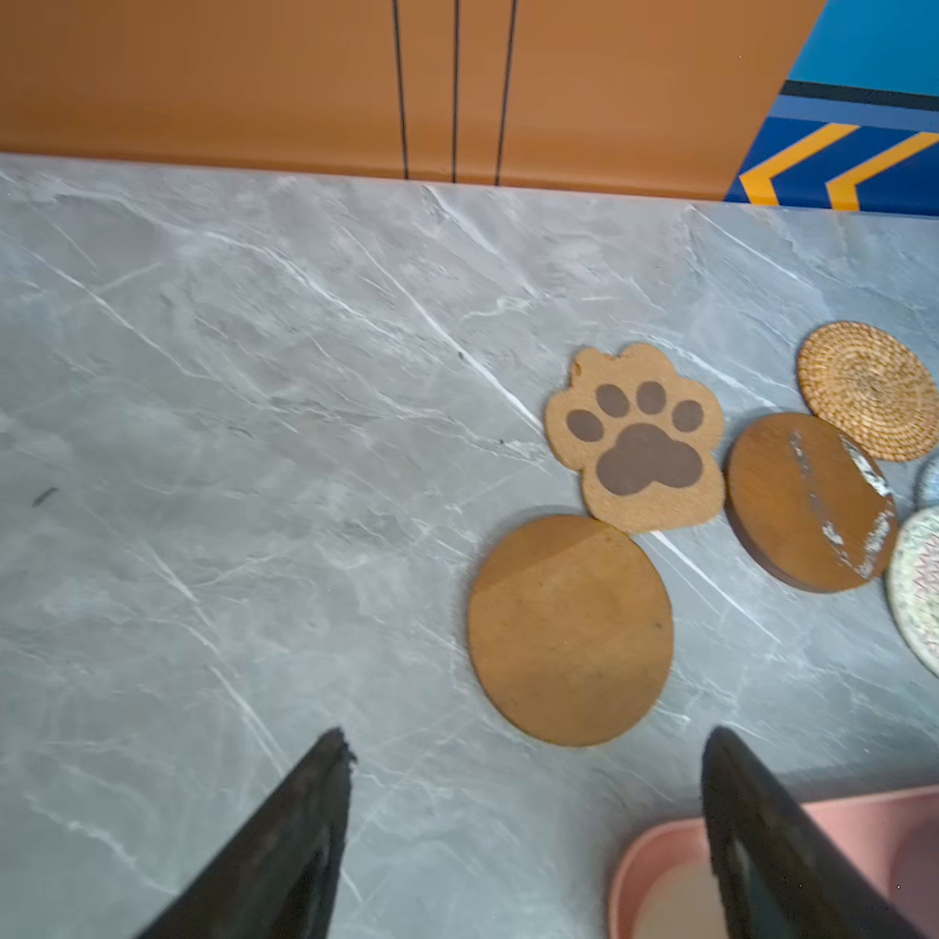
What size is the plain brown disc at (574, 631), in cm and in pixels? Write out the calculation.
Actual size ≈ 10.8 cm
Opposite edges: (468, 631), (672, 631)
Apparent size = 672 - 468 = 204 px
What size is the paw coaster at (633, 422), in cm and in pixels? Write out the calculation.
Actual size ≈ 11.8 cm
Opposite edges: (627, 348), (645, 531)
Apparent size = sqrt((645 - 627)^2 + (531 - 348)^2) = 184 px
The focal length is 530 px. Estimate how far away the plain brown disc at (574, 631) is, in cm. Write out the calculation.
Depth = focal length * actual size / apparent size = 530 * 10.8 / 204 = 28.1 cm
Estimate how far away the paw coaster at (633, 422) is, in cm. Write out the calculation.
Depth = focal length * actual size / apparent size = 530 * 11.8 / 184 = 34.0 cm
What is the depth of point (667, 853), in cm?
24.1
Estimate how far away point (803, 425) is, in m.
0.34
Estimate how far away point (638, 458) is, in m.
0.32
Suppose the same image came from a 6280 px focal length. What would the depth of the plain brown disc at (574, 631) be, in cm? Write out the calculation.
Depth = focal length * actual size / apparent size = 6280 * 10.8 / 204 = 332.5 cm
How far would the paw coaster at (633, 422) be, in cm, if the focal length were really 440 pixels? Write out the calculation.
Depth = focal length * actual size / apparent size = 440 * 11.8 / 184 = 28.2 cm
